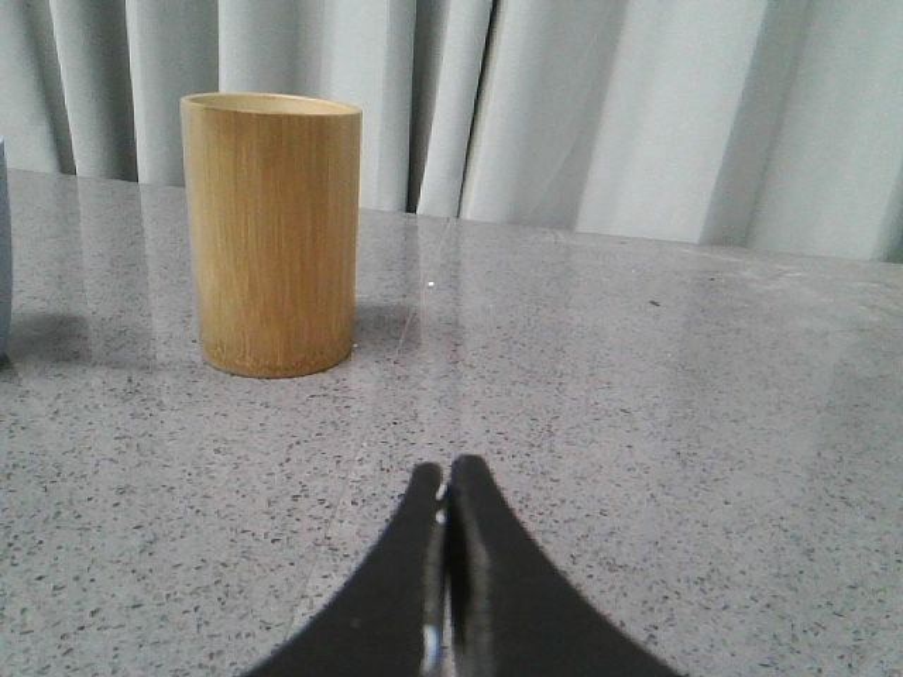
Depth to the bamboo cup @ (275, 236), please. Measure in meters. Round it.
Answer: 0.32
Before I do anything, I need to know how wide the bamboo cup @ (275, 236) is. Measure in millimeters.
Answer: 79
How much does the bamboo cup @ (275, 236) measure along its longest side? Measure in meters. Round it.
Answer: 0.15
